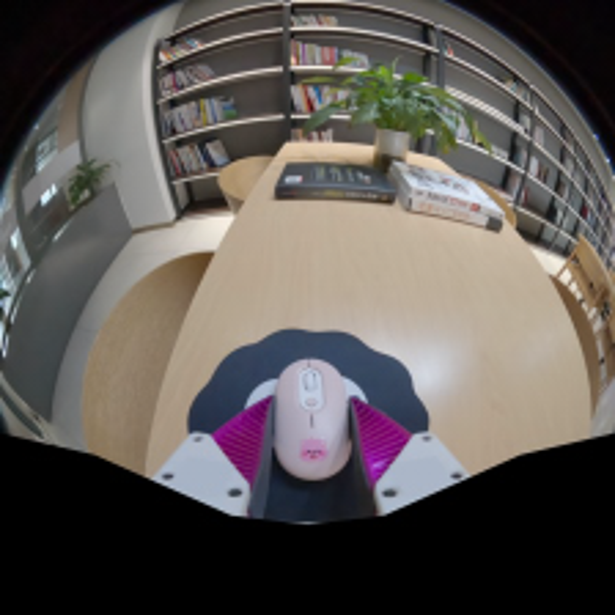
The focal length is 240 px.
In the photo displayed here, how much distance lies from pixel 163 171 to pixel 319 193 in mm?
1949

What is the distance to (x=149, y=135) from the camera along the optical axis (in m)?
1.198

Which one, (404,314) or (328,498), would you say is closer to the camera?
(328,498)

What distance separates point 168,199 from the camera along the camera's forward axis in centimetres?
176.6

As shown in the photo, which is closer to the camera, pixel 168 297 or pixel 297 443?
pixel 297 443

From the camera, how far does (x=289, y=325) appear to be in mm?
260

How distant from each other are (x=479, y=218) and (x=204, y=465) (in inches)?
23.71

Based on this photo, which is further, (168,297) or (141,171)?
(141,171)

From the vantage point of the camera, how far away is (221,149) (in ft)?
5.381

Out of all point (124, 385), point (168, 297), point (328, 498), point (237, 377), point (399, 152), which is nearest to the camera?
point (328, 498)

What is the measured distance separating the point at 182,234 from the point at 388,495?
2221mm

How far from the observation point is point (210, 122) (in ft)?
4.451

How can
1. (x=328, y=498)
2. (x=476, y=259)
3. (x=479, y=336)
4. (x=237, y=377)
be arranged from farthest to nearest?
1. (x=476, y=259)
2. (x=479, y=336)
3. (x=237, y=377)
4. (x=328, y=498)

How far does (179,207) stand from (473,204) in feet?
7.811

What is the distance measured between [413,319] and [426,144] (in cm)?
199.1

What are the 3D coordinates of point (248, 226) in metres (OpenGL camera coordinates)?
(-0.103, 0.140, -0.393)

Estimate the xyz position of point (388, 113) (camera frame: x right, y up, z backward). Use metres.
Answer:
(0.189, 0.453, -0.398)

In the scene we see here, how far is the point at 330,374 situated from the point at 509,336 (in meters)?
0.261

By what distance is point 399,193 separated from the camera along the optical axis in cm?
47.0

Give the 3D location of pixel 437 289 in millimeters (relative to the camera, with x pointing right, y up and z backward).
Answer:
(176, 23, -292)

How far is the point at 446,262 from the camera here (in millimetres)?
331

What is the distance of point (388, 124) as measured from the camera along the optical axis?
455 mm

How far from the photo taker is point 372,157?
2.298 ft
